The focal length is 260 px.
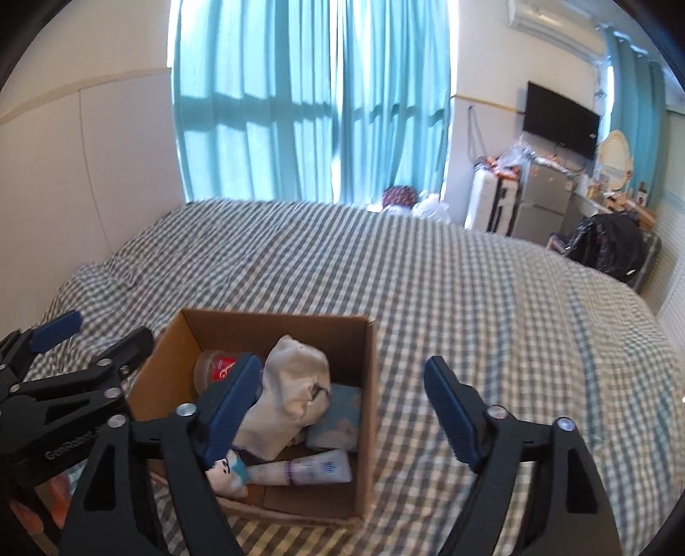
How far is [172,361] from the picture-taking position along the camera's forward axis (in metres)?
0.239

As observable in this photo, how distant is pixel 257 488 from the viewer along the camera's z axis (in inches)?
7.84

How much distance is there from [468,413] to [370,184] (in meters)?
2.345

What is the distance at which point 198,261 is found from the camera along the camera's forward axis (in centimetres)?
49.9

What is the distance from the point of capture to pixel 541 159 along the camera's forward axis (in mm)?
1288

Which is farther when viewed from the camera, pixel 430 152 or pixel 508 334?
pixel 430 152

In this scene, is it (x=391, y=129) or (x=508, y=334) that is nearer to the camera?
(x=508, y=334)

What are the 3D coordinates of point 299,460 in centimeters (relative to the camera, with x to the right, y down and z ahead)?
(-4.0, 16.4, 20.7)

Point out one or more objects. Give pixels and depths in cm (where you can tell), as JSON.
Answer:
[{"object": "red-labelled clear jar", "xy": [218, 367]}, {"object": "grey-and-white checked bed", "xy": [492, 299], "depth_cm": 38.0}, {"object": "white sock", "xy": [291, 385], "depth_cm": 21.2}, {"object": "open cardboard box", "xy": [370, 385], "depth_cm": 20.9}, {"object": "white tube", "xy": [308, 470], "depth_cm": 19.7}]

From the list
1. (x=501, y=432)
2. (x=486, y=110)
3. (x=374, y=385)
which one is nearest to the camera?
(x=501, y=432)

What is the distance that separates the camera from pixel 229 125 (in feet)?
2.982

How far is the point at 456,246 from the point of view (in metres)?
0.490

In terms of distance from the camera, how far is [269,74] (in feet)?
3.216

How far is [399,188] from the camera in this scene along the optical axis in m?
2.081

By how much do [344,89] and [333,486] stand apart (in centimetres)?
234.3

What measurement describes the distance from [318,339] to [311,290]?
0.549 feet

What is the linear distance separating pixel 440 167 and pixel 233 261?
1.978 m

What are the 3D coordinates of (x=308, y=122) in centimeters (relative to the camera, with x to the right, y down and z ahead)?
(-21.7, -107.0, 146.7)
